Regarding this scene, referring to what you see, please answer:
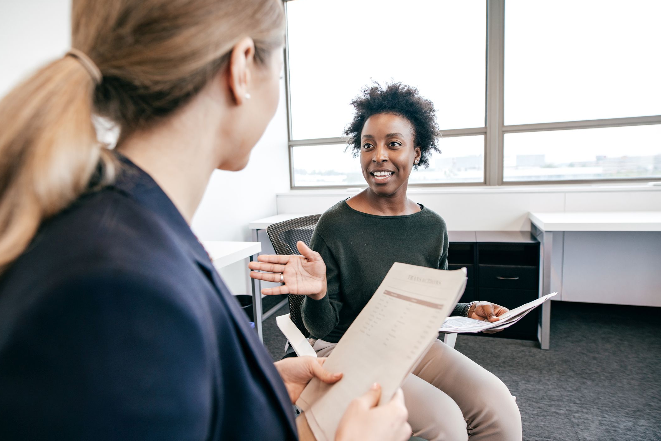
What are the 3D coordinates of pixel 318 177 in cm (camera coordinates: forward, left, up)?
(379, 13, 43)

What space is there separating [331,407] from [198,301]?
1.16ft

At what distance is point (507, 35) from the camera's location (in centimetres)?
299

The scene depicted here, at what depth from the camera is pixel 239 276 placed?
9.72 feet

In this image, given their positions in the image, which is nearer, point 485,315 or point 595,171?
point 485,315

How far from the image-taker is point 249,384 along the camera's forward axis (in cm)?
41

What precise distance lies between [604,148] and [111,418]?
3.48 meters

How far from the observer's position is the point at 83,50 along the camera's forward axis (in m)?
0.45

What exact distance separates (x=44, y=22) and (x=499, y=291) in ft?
9.10

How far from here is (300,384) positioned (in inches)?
30.4

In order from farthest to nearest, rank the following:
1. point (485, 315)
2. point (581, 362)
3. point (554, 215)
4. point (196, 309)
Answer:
point (554, 215), point (581, 362), point (485, 315), point (196, 309)

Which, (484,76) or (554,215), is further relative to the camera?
(484,76)

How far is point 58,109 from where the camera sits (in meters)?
0.39

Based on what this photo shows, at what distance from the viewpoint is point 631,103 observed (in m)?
2.75

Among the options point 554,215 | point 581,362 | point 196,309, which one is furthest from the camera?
point 554,215

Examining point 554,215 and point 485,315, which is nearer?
point 485,315

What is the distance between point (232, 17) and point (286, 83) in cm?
348

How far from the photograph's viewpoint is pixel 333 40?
3.54m

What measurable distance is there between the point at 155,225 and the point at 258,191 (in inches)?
116

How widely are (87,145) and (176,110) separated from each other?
0.38 ft

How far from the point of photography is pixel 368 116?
4.68 feet

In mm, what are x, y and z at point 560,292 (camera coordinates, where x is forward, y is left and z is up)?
(2887, -1771, -558)

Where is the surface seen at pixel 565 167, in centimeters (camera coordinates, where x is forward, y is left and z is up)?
(296, -186, 42)
